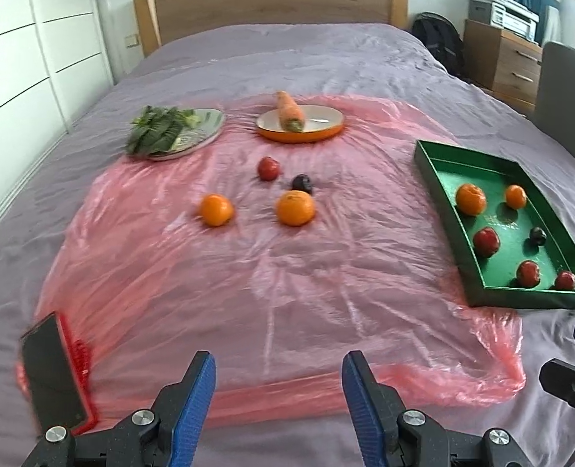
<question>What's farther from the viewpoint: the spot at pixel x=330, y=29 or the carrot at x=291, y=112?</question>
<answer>The more distant is the spot at pixel x=330, y=29.</answer>
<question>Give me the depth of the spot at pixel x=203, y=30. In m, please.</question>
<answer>The depth is 1.440 meters.</answer>
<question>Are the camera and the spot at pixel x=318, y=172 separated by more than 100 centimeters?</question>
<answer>No</answer>
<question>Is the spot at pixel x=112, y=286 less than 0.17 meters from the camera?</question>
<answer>No</answer>
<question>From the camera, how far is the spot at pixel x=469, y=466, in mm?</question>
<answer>Its depth is about 54 millimeters.</answer>
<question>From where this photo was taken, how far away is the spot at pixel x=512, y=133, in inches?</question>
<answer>It's roughly 24.3 inches from the lens.</answer>
